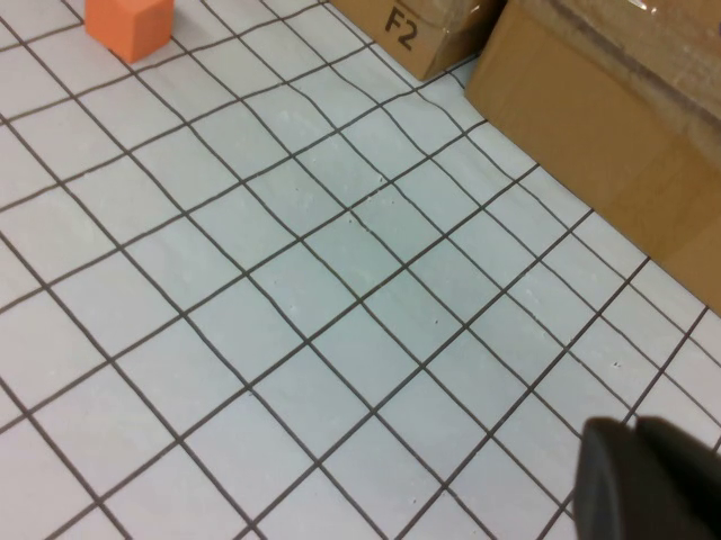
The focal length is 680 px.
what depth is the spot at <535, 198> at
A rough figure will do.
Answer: 18 inches
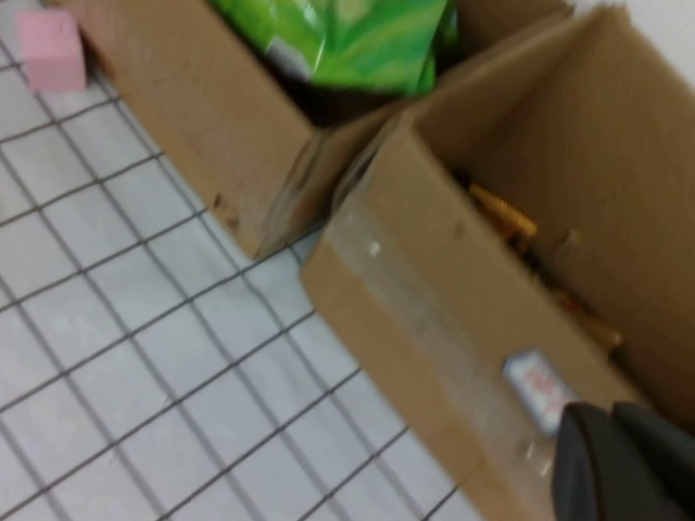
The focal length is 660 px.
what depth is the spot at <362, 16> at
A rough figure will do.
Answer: 13 inches
